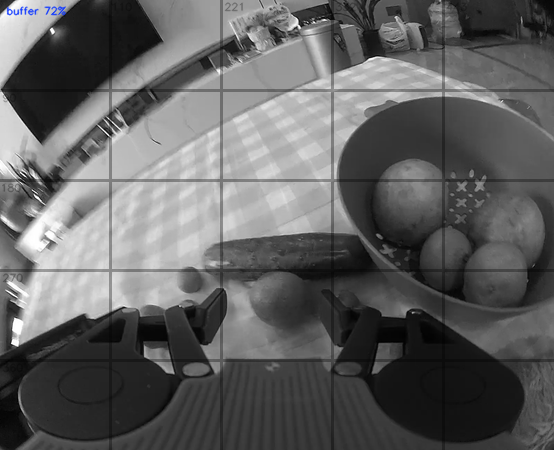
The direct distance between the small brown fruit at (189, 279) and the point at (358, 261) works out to 6.3 inches.
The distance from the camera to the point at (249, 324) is 8.3 inches.
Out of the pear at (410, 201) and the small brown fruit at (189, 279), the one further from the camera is the small brown fruit.
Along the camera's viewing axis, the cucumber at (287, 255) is 7.8 inches out.
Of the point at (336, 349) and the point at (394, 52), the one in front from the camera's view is the point at (336, 349).
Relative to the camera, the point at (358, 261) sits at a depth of 7.2 inches.
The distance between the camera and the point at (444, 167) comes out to 8.4 inches.
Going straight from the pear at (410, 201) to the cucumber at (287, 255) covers 3.9 inches.
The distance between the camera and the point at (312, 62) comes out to 52.1 inches.
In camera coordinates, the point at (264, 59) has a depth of 52.9 inches.
